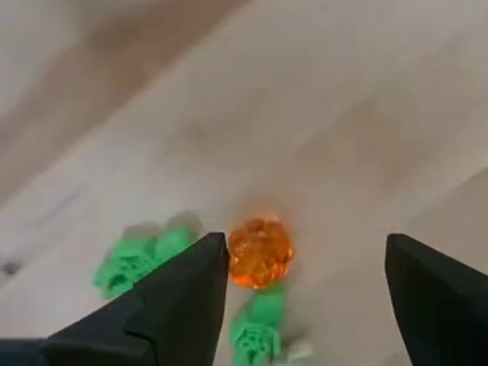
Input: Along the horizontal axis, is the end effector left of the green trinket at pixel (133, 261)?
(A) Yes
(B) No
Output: B
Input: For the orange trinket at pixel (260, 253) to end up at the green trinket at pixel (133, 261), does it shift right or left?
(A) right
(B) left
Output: B
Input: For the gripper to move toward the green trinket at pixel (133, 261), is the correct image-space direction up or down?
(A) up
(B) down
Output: B
